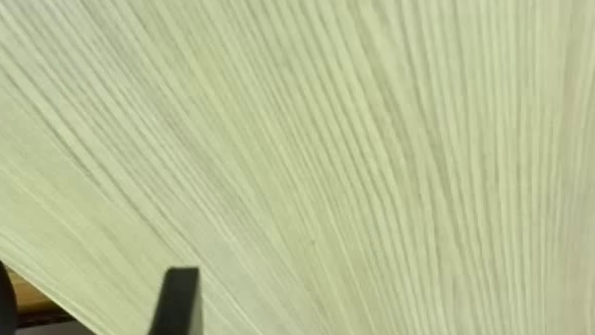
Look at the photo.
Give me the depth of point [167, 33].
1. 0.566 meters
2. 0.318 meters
2. 0.318 meters
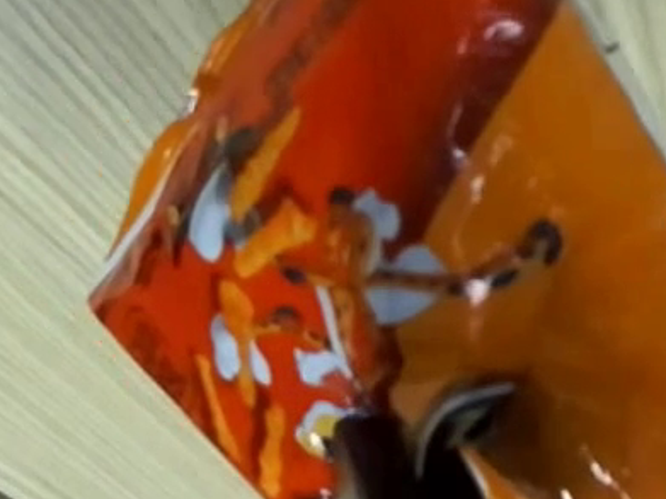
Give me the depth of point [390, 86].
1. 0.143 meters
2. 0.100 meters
1. 0.143 meters
